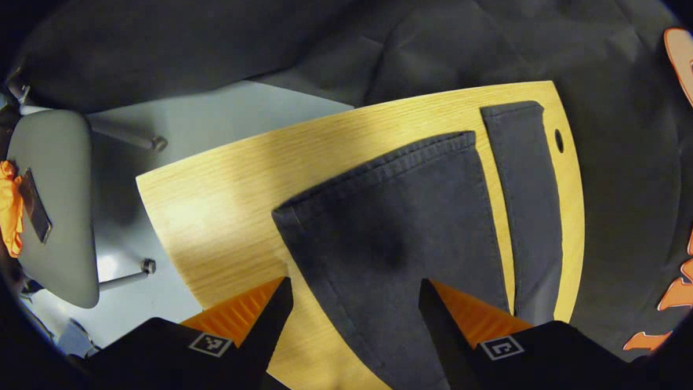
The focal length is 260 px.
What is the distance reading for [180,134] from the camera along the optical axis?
0.804m

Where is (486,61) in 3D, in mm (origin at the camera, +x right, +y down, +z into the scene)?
(415, -445, 561)

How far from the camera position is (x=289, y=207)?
168 mm

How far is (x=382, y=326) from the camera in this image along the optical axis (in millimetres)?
200

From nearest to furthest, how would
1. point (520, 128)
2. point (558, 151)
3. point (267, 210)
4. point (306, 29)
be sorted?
point (267, 210)
point (520, 128)
point (558, 151)
point (306, 29)

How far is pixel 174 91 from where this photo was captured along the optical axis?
2.093ft

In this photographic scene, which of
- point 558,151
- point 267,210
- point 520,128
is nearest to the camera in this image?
point 267,210

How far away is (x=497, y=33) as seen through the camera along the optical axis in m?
0.455

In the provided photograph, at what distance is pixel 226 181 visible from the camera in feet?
0.497

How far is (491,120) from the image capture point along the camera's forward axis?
0.896ft

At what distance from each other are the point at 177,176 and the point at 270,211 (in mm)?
69

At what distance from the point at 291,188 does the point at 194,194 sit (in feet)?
0.222

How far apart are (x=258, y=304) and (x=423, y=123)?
21.8 centimetres

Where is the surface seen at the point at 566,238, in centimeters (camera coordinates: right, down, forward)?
(54.0, 13.8, 43.6)

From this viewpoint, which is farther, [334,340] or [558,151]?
[558,151]

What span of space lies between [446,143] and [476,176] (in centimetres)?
6.2

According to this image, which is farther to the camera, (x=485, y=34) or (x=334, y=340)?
(x=485, y=34)

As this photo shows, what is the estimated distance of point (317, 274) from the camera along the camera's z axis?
0.583ft

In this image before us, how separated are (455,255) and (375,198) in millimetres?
122

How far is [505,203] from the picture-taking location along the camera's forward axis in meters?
0.296

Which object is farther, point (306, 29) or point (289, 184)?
point (306, 29)

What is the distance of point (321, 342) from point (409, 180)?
179 millimetres

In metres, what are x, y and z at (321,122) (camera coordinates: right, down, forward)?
(-0.019, -0.061, 0.181)
